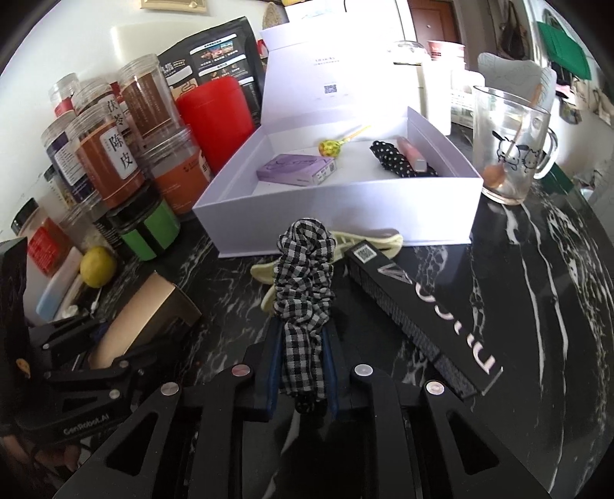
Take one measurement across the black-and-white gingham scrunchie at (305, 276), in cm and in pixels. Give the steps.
Actual size ≈ 2.8 cm
Edge pixels: (274, 309), (330, 310)
Size in pixels = √((330 - 274)² + (310 - 309)²) = 56 px
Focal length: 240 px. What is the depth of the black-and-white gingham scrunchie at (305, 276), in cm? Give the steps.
Depth = focal length × actual size / size in pixels = 240 × 2.8 / 56 = 12.0 cm
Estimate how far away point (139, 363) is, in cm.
11.5
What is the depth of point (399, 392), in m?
0.068
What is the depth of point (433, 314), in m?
0.106
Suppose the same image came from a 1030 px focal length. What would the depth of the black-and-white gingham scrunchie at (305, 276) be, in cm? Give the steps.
Depth = focal length × actual size / size in pixels = 1030 × 2.8 / 56 = 51.5 cm
